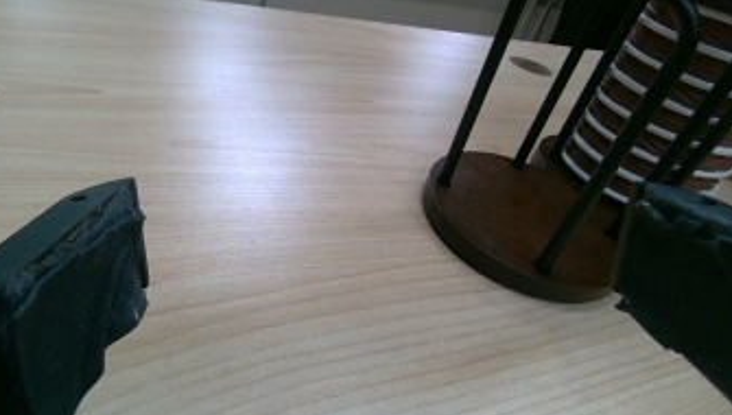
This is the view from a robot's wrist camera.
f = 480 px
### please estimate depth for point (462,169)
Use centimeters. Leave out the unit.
27

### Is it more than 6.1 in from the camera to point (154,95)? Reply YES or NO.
YES.

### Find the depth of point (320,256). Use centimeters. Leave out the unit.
20

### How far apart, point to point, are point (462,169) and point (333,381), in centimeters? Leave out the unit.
15

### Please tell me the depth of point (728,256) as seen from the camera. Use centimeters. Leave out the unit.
7

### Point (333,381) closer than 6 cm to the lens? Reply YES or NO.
NO.

